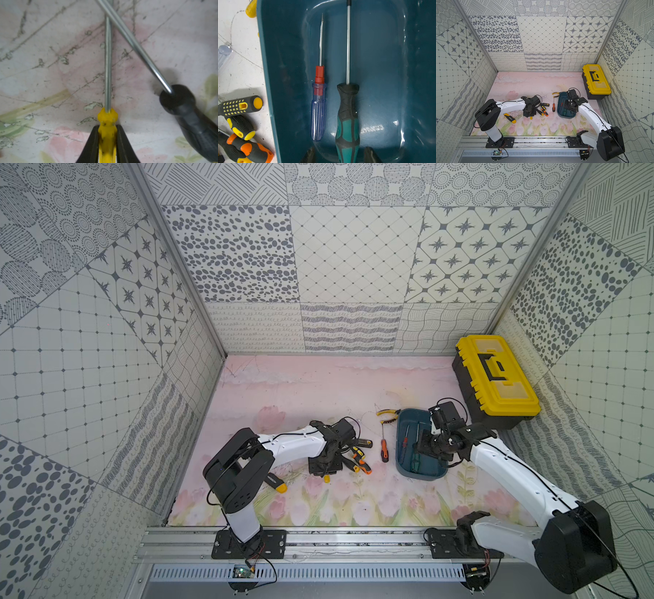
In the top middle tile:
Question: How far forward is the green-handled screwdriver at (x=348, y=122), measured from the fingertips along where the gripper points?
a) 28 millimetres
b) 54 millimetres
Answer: b

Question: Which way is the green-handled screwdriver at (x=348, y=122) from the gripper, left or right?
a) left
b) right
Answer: b

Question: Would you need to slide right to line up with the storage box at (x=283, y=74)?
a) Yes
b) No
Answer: b

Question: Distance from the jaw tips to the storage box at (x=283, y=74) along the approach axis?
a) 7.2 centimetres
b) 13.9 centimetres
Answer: a

